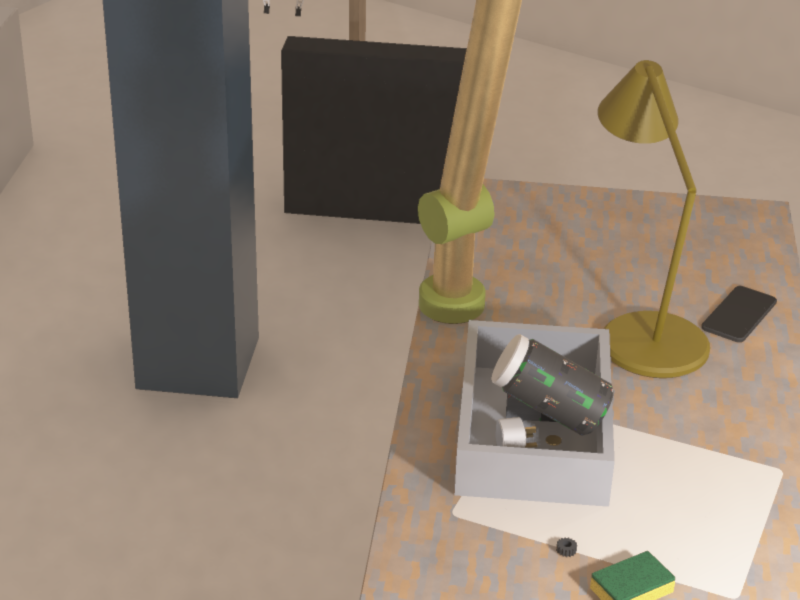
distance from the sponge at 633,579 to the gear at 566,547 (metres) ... 0.10
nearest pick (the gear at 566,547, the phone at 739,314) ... gear
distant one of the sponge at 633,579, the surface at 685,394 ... surface at 685,394
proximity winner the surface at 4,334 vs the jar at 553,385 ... jar at 553,385
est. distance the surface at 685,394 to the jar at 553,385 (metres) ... 0.30
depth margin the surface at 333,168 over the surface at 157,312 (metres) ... 0.74
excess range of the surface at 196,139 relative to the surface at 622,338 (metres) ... 1.00
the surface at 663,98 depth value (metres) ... 2.24
